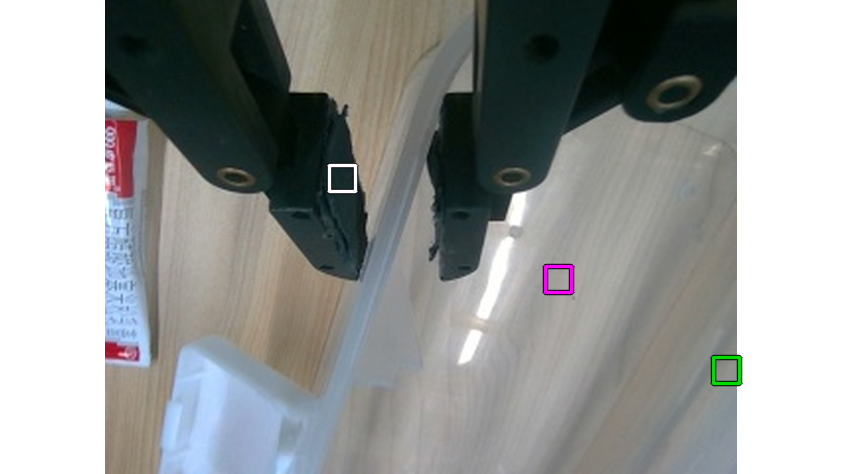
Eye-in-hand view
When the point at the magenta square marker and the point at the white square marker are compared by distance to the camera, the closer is the point at the white square marker.
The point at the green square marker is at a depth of 255 mm.
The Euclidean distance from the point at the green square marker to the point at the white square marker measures 277 mm.
